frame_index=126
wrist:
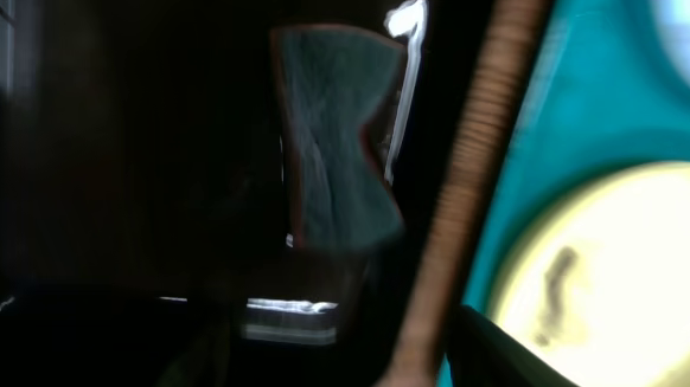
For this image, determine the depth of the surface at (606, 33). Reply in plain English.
From the lens, the surface at (606, 33) is about 18.2 cm away.
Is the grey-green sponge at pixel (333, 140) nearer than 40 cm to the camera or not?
yes
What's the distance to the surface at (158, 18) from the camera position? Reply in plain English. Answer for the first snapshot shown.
The distance between the lens and the surface at (158, 18) is 14.6 cm.
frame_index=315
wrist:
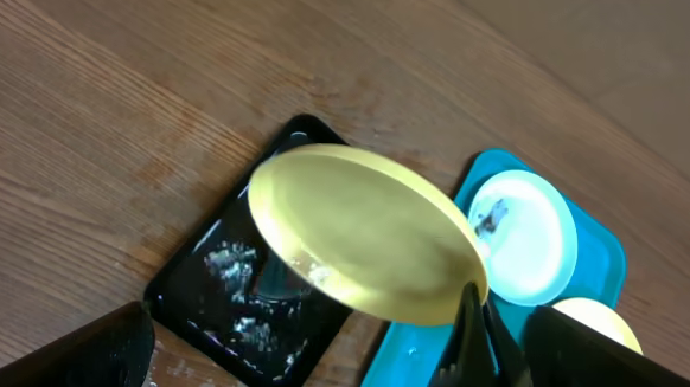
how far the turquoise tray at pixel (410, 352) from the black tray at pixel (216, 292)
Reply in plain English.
Going straight from the turquoise tray at pixel (410, 352) to the black tray at pixel (216, 292) covers 24.6 cm.
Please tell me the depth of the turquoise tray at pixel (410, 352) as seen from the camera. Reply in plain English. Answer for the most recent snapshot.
The turquoise tray at pixel (410, 352) sits 48.0 cm from the camera.
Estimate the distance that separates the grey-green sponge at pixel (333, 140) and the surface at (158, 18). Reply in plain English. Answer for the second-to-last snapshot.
From the grey-green sponge at pixel (333, 140) to the surface at (158, 18) it is 8.5 cm.
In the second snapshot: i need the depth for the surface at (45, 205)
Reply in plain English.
In camera coordinates, the surface at (45, 205) has a depth of 38.0 cm.
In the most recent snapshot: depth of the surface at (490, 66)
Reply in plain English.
From the look of it, the surface at (490, 66) is 59.0 cm from the camera.
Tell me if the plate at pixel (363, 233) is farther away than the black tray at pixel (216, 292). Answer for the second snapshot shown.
no
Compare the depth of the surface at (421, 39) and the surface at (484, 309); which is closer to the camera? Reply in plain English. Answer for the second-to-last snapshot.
Comparing how far the surface at (421, 39) and the surface at (484, 309) are from the camera, the nearer is the surface at (421, 39).
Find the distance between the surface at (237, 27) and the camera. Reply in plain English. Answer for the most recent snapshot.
From where the picture was taken, the surface at (237, 27) is about 47.2 cm away.
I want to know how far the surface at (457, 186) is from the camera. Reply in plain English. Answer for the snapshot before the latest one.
Relative to the camera, the surface at (457, 186) sits at a depth of 19.3 cm.
